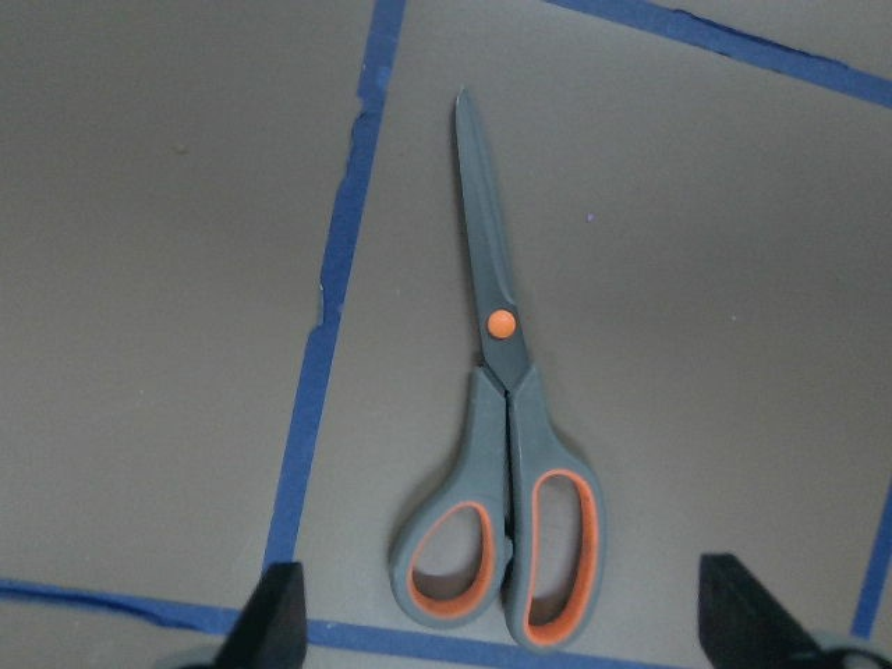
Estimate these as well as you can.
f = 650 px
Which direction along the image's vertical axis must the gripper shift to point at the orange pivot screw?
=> Should be up.
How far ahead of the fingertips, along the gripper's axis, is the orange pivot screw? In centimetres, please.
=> Around 7.1cm to go.
